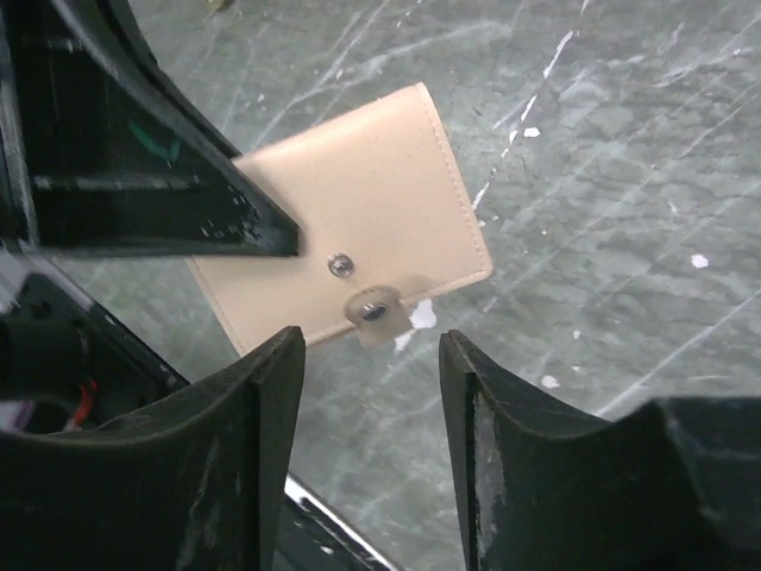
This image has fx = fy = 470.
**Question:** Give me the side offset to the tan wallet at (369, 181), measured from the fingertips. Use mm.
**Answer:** Around 4 millimetres to the left.

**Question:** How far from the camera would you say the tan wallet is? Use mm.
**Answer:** That's 162 millimetres.

